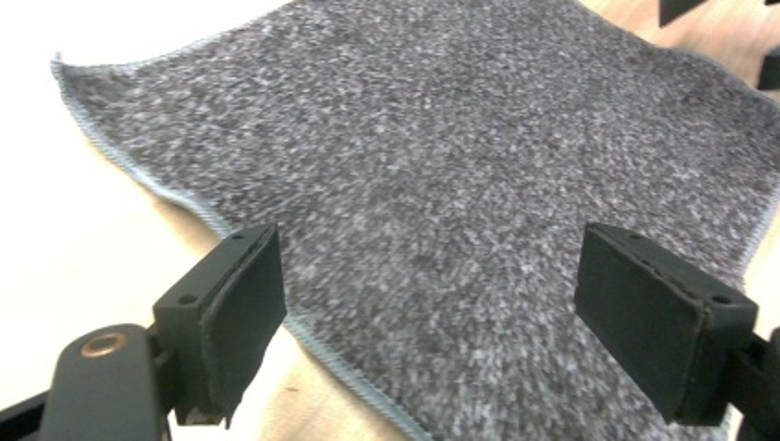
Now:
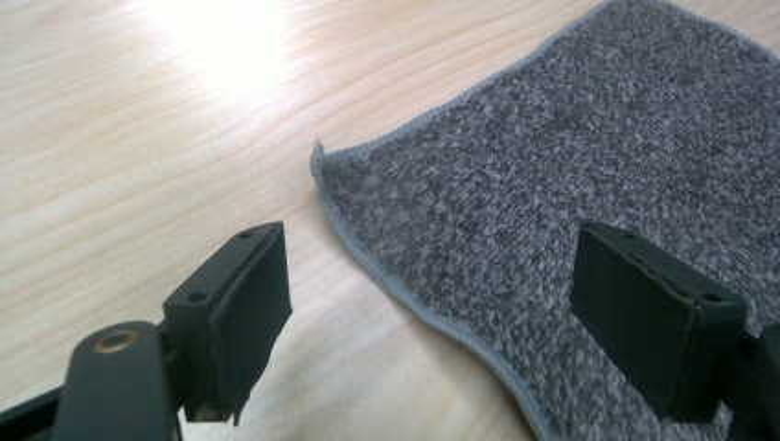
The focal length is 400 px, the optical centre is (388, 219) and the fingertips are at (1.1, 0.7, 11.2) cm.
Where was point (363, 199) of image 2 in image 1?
[122, 106]
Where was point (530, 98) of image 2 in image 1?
[311, 18]
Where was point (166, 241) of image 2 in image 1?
out of view
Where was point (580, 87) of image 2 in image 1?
[369, 11]
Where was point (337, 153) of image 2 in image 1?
[94, 66]
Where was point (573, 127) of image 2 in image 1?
[352, 42]
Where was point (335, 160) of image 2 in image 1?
[91, 72]
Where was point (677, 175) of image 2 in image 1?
[445, 75]
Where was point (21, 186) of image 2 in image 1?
out of view
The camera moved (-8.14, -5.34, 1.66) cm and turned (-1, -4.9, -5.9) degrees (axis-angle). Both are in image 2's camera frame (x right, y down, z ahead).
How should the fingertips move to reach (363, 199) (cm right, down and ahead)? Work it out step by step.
Match in image 1: (122, 106)
Lens distortion: small
Without the rotation = (122, 106) rotated by (1, 4.9, 5.9) degrees = (180, 80)
Parallax in x = 180 − 363 = -183 px
Pixels from centre = 180 − 388 = -208 px
Depth = (focal length × move right − pixels from centre × move ahead) ÷ parallax = (400 × (-8.14) − (-208) × 1.66) ÷ (-183) = (-3256 − (-345.28)) ÷ (-183) = -2910.72 ÷ (-183) = 15.9 cm
Right of the camera = (x − centre x) × depth ÷ focal length = (363 − 388) × 15.9 ÷ 400 = -1.0 cm
Down from the camera = (y − centre y) × depth ÷ focal length = (199 − 219) × 15.9 ÷ 400 = -0.8 cm
Offset = (right, down, depth) − fingertips = (-1.0, -0.8, 15.9) − (1.1, 0.7, 11.2) = (-2.1, -1.5, 4.7) cm
Between the fingers? no
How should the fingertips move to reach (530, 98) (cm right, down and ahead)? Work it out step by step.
Match in image 1: (311, 18)
Lens distortion: small
Without the rotation = (311, 18) rotated by (1, 4.9, 5.9) degrees = (367, 6)
Parallax in x = 367 − 530 = -163 px
Pixels from centre = 367 − 388 = -21 px
Depth = (focal length × move right − pixels from centre × move ahead) ÷ parallax = (400 × (-8.14) − (-21) × 1.66) ÷ (-163) = (-3256 − (-34.86)) ÷ (-163) = -3221.14 ÷ (-163) = 19.8 cm
Right of the camera = (x − centre x) × depth ÷ focal length = (530 − 388) × 19.8 ÷ 400 = 7.0 cm
Down from the camera = (y − centre y) × depth ÷ focal length = (98 − 219) × 19.8 ÷ 400 = -6.0 cm
Offset = (right, down, depth) − fingertips = (7.0, -6.0, 19.8) − (1.1, 0.7, 11.2) = (5.9, -6.7, 8.6) cm
Between the fingers? no
